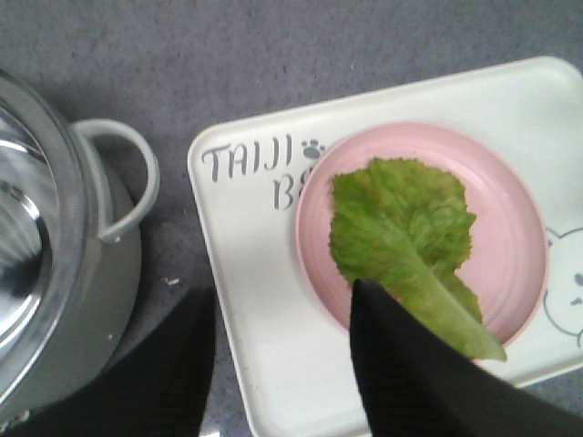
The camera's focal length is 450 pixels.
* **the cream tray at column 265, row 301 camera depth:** 35.4 cm
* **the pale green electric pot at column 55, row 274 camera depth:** 22.8 cm
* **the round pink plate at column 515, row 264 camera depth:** 36.6 cm
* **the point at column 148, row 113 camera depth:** 40.3 cm
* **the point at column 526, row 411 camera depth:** 6.4 cm
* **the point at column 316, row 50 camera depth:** 43.6 cm
